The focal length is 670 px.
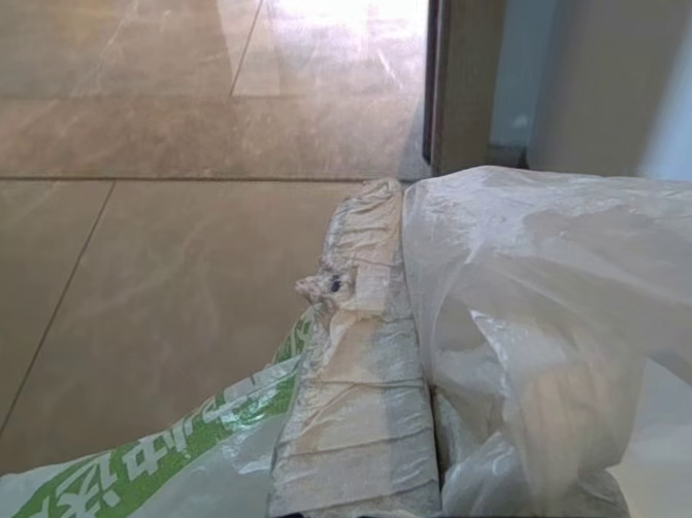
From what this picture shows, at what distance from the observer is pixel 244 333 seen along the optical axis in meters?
0.92

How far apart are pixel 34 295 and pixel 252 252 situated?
32.3 cm

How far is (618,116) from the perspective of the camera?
64.5 cm

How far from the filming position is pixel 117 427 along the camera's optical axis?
826 millimetres

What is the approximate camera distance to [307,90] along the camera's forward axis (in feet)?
4.30

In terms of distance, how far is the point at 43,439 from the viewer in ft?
2.69

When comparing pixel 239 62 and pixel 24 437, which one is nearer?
pixel 24 437

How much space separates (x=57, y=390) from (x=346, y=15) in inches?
41.00

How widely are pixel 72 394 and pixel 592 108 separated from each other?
723 mm

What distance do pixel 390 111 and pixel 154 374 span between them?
0.66 meters

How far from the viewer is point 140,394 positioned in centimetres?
85.8

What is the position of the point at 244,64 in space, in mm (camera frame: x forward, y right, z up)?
(1387, -213, 409)

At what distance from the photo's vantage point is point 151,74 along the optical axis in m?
1.38

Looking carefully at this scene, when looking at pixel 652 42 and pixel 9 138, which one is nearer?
pixel 652 42

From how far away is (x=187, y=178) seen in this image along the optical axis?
114.2 centimetres

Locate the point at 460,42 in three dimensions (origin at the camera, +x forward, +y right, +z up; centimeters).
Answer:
(91.7, 15.8, 30.1)

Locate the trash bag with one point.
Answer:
(665,320)

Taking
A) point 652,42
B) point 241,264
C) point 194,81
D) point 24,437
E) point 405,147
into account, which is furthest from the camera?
point 194,81
